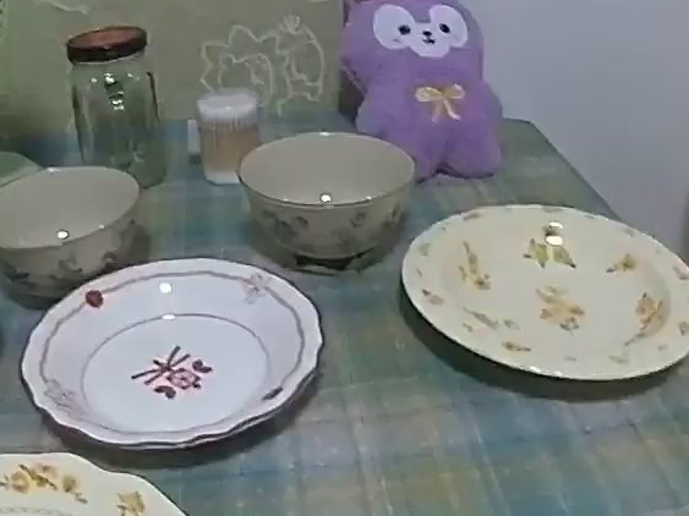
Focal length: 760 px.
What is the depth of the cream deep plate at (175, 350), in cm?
43.9
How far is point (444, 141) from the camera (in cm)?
64.7
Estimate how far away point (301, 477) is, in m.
0.386
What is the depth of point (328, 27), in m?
0.731
